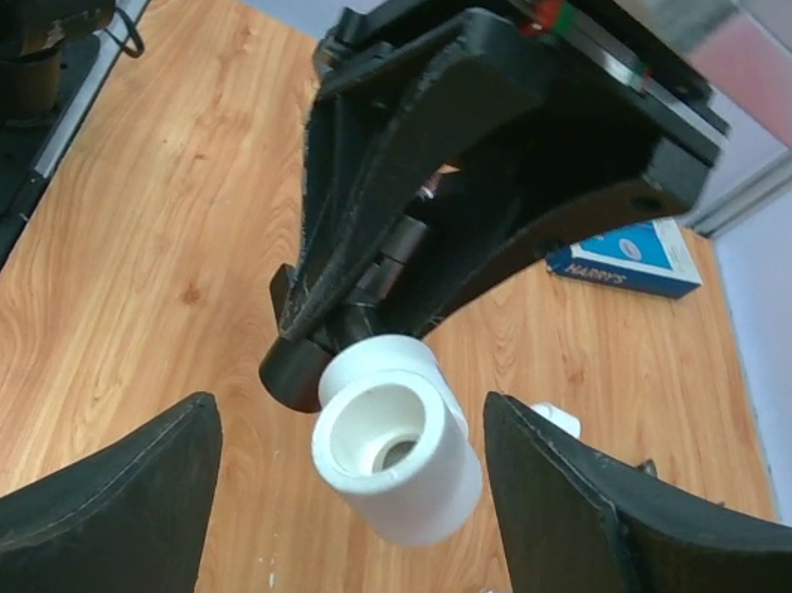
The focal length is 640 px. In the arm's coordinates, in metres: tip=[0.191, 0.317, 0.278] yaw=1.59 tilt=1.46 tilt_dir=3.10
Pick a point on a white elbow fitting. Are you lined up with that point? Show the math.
White elbow fitting: at (419, 496)
Spot straight below the gripper: (319, 425)
Gap right in the image ≈ 0.024 m
Gap up in the image ≈ -0.015 m
Image right, in the arm's axes = (cos(yaw), sin(yaw)) = (cos(1.59), sin(1.59)) = (-0.019, 1.000)
Image up, in the arm's axes = (-sin(yaw), cos(yaw)) = (-1.000, -0.019)
Move = gap right × image right + gap up × image up = 0.024 × (-0.019, 1.000) + (-0.015) × (-1.000, -0.019) = (0.015, 0.024) m
New position = tip + move = (0.191, 0.317) + (0.015, 0.024) = (0.206, 0.341) m
Distance to move = √(0.015² + 0.024²) = 0.028 m
Lined up (within 0.02 m)? 0.028 ≥ 0.02, so no
